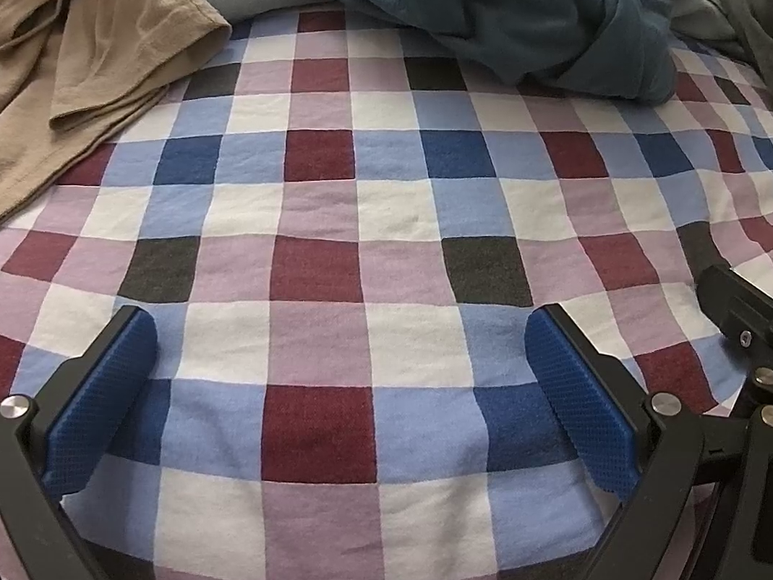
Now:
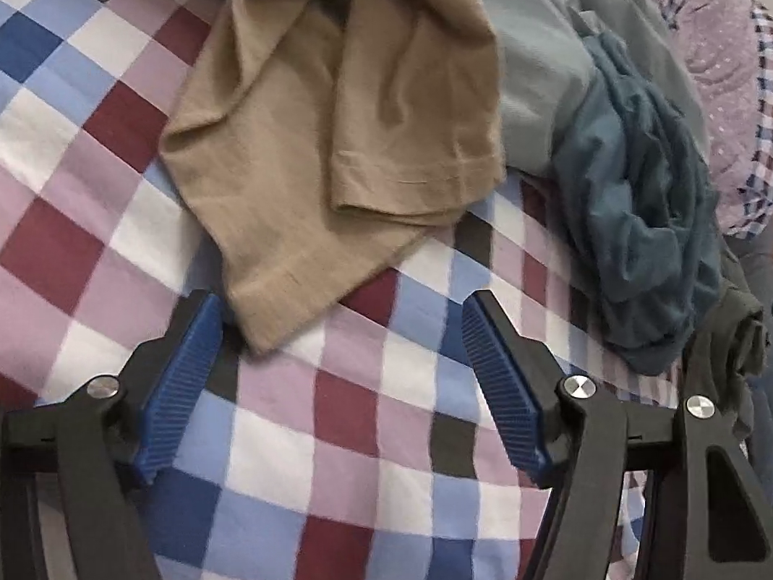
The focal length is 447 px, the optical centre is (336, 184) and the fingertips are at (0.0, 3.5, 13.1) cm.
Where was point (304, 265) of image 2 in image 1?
[26, 170]
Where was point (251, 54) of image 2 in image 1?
[3, 85]
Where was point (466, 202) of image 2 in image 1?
[162, 61]
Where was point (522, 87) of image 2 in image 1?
out of view
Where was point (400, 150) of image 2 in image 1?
[109, 67]
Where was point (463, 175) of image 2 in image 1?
[149, 44]
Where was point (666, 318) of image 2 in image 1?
[554, 1]
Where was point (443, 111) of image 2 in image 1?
[128, 19]
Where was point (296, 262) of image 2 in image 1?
[21, 171]
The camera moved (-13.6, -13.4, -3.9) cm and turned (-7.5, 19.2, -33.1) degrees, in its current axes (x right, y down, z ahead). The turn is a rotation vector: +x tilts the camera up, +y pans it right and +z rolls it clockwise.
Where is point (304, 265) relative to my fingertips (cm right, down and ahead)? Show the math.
Same point in image 1: (26, 170)
Lens distortion: too large to triangulate
Depth ≈ 14.2 cm
Right of the camera = (x - centre x) × depth / focal length = (304 - 336) × 14.2 / 447 = -1.0 cm
Down from the camera = (y - centre y) × depth / focal length = (265 - 184) × 14.2 / 447 = 2.6 cm
From the fingertips = (right, down, depth) - fingertips = (-1.0, 2.6, 14.2) - (0.0, 3.5, 13.1) = (-1.0, -0.9, 1.1) cm
Between the fingers? maybe
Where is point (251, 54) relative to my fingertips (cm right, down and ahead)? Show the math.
Same point in image 1: (3, 85)
Lens distortion: too large to triangulate
Depth ≈ 15.2 cm
Right of the camera ≈ -3.0 cm
Down from the camera ≈ -4.6 cm
From the fingertips = (right, down, depth) - fingertips = (-3.0, -4.6, 15.2) - (0.0, 3.5, 13.1) = (-3.0, -8.1, 2.1) cm
Between the fingers? no
